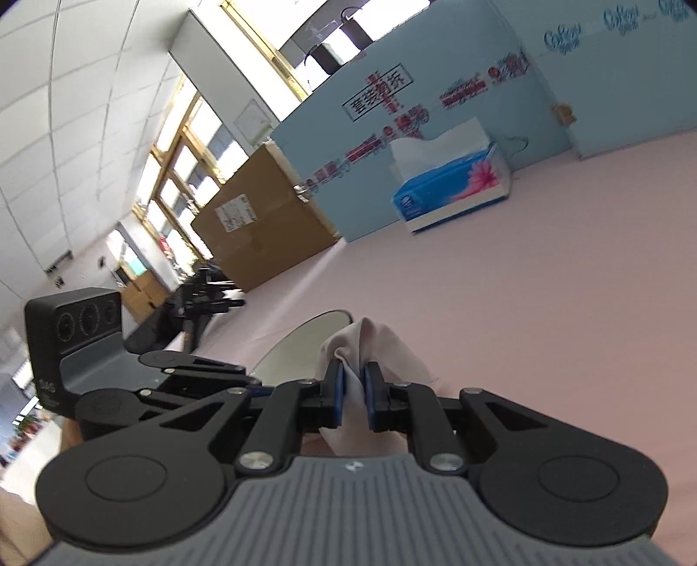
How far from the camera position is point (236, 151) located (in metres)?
2.989

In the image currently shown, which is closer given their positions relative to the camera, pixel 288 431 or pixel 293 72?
pixel 288 431

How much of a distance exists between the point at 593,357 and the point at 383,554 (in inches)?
6.30

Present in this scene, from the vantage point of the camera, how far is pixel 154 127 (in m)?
2.736

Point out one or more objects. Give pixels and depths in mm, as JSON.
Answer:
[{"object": "tissue", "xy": [374, 343], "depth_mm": 148}]

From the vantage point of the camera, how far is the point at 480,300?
242 mm

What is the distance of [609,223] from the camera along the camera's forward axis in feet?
0.649

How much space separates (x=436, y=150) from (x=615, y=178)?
263 mm

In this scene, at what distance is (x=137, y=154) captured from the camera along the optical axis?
2.923 m

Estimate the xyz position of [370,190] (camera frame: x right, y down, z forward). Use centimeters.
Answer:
(3.5, -17.6, 56.2)

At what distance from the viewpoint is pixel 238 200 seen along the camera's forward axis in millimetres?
754

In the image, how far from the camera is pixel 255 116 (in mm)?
1990

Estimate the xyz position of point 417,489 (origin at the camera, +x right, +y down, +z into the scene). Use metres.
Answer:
(0.011, 0.034, 0.046)

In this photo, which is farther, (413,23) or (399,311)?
(413,23)

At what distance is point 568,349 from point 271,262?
2.538 ft

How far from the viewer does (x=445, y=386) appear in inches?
7.68

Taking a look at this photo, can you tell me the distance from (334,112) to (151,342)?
2.265 m

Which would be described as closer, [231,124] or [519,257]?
[519,257]
